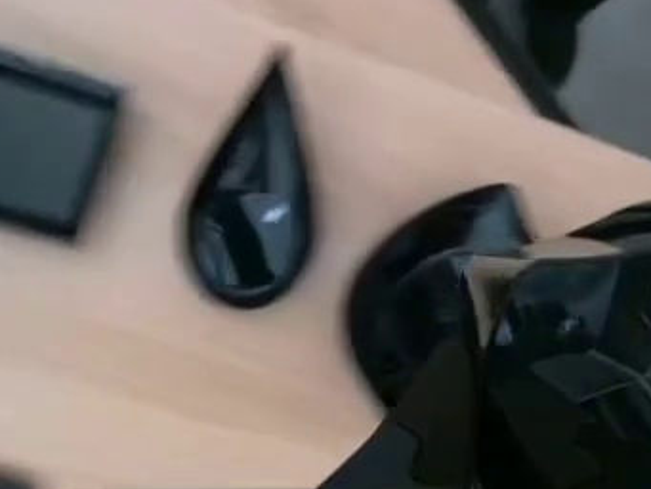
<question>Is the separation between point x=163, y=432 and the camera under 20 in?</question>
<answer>yes</answer>
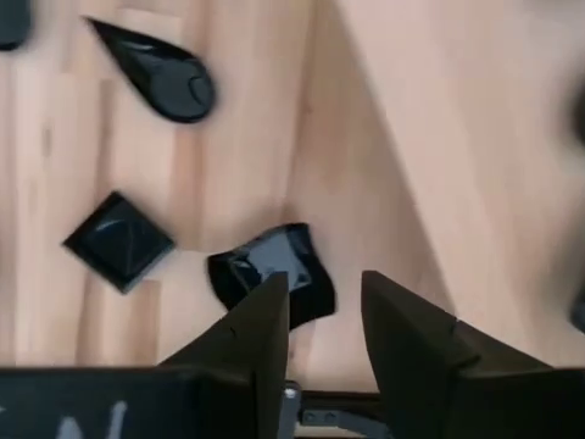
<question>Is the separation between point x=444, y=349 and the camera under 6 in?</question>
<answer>yes</answer>
